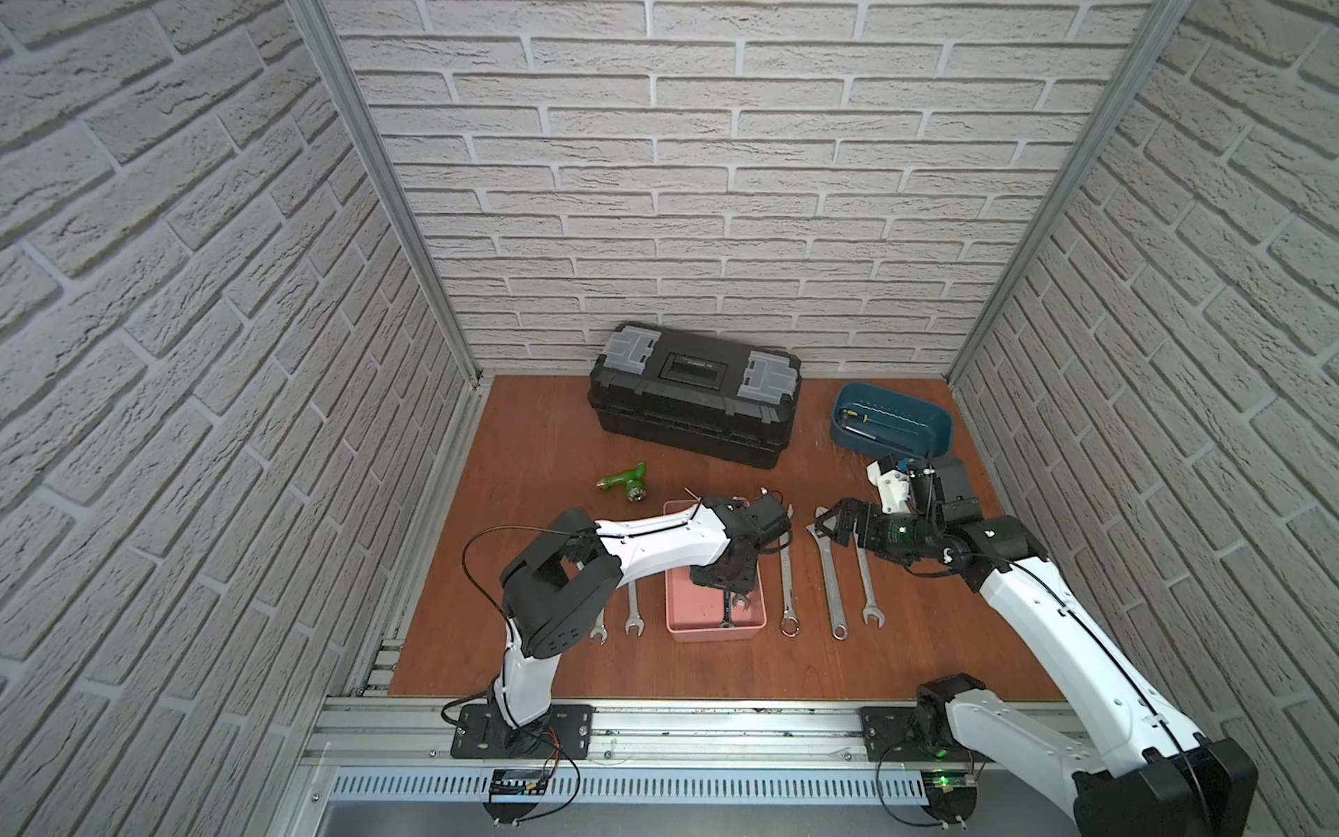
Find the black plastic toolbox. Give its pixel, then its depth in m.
(652, 386), 0.972 m
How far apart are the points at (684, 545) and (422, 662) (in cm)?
55.7
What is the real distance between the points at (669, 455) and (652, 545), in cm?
54.1
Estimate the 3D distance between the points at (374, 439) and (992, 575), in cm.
94.4
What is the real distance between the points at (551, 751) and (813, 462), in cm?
70.1
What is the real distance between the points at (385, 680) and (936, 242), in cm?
126.7
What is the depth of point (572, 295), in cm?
110.1
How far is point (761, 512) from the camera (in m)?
0.720
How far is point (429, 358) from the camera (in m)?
1.077
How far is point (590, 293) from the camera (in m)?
1.094
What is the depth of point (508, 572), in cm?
51.8
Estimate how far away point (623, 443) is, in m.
1.099
